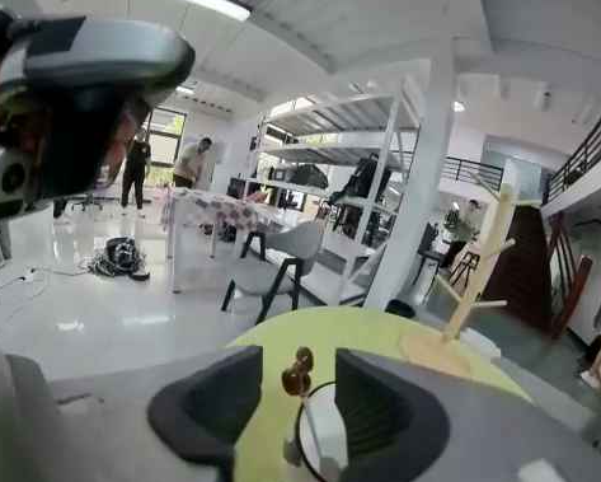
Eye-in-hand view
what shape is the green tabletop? round
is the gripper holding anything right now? it looks like there's a thin stick with a brown, rounded end between its jaws, but i can't tell if it's actually gripping it.
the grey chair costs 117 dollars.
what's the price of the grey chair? the grey chair is 117 dollars.
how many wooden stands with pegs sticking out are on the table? there's just one.
The surface at x=386, y=135: how much farther than the wooden branch stand near x=477, y=276? Say it as you would aloud. Eighty-eight centimetres.
Work out how far the wooden branch stand near x=477, y=276 is from the surface at x=236, y=132. Say it as you would aloud. Five hundred ninety-three centimetres.
